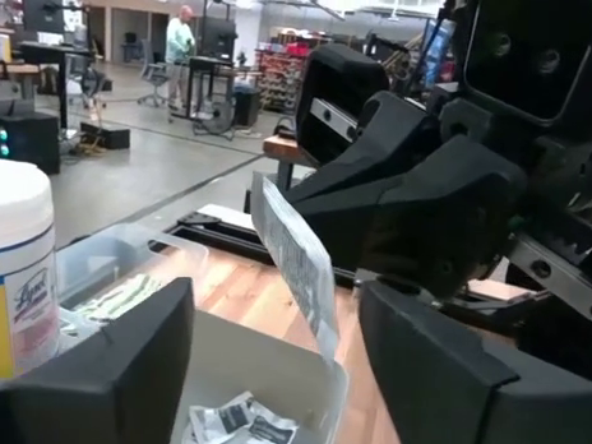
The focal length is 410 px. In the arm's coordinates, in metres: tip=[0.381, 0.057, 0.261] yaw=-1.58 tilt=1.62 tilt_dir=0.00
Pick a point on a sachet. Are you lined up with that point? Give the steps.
Sachet: pixel (296, 260)
Where the gripper would land if lowered vertically: (283, 305)
Error right in the picture ≈ 0.001 m
Error up in the picture ≈ 0.001 m
Picture right, in the arm's axes = (cos(yaw), sin(yaw)) = (cos(-1.58), sin(-1.58)) = (-0.009, -1.000)
Picture up, in the arm's axes = (-sin(yaw), cos(yaw)) = (1.000, -0.009)
Move = error right * picture right + error up * picture up = 0.001 * (-0.009, -1.000) + 0.001 * (1.000, -0.009) = (0.001, -0.001) m
Goal = tip + move = (0.381, 0.057) + (0.001, -0.001) = (0.382, 0.056) m
Distance to move = sqrt(0.001^2 + (-0.001)^2) = 0.001 m
Lined up (within 0.02 m)? 0.001 < 0.02, so yes
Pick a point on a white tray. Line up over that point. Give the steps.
White tray: pixel (255, 382)
Where the gripper would land if lowered vertically: (283, 305)
Error right in the picture ≈ 0.030 m, after correcting for the viewing angle (in raw pixels, the point is left of the landing spot)
Error up in the picture ≈ 0.227 m, after correcting for the viewing angle (in raw pixels, the point is below the landing spot)
Picture right, in the arm's axes = (cos(yaw), sin(yaw)) = (cos(-1.58), sin(-1.58)) = (-0.009, -1.000)
Picture up, in the arm's axes = (-sin(yaw), cos(yaw)) = (1.000, -0.009)
Move = error right * picture right + error up * picture up = 0.030 * (-0.009, -1.000) + 0.227 * (1.000, -0.009) = (0.227, -0.032) m
Goal = tip + move = (0.381, 0.057) + (0.227, -0.032) = (0.608, 0.025) m
Distance to move = sqrt(0.227^2 + (-0.032)^2) = 0.229 m
Already lined up (within 0.02 m)? 0.229 >= 0.02, so no
